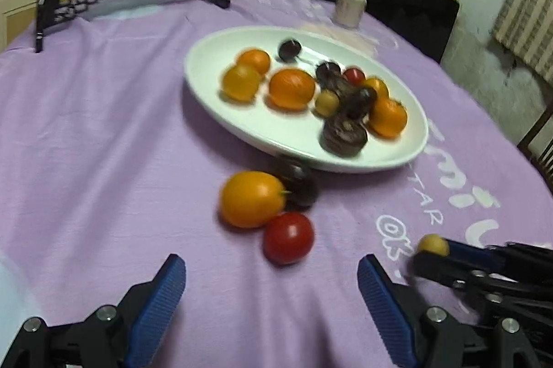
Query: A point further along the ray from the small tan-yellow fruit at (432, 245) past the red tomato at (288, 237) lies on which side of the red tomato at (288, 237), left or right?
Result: Left
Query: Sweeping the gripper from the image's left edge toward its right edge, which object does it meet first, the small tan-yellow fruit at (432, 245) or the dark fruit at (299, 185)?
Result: The dark fruit
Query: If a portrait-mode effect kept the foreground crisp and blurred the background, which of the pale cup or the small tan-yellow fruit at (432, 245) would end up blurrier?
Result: The pale cup
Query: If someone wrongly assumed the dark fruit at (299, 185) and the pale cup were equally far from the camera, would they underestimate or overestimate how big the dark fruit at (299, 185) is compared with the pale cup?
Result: Overestimate
